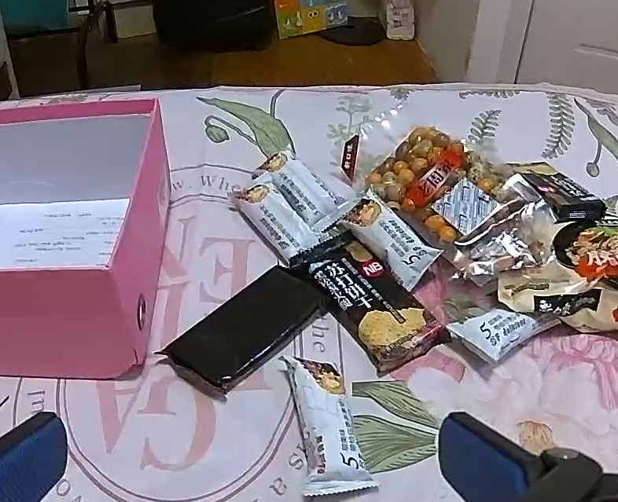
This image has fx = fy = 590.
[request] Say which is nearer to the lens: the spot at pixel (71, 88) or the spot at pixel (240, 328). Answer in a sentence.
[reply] The nearer to the camera, of the spot at pixel (71, 88) and the spot at pixel (240, 328), is the spot at pixel (240, 328).
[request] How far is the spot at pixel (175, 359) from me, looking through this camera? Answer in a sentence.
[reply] The spot at pixel (175, 359) is at a depth of 399 millimeters.
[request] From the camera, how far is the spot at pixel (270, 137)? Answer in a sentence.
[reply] The distance between the lens and the spot at pixel (270, 137) is 613 millimeters.
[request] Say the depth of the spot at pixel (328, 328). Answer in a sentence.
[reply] The distance from the camera to the spot at pixel (328, 328) is 431 millimeters.
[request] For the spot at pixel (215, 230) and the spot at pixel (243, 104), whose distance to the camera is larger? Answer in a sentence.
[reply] Of the spot at pixel (215, 230) and the spot at pixel (243, 104), the camera is farther from the spot at pixel (243, 104).
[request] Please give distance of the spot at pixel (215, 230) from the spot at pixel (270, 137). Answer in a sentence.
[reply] As the crow flies, the spot at pixel (215, 230) to the spot at pixel (270, 137) is 152 millimeters.
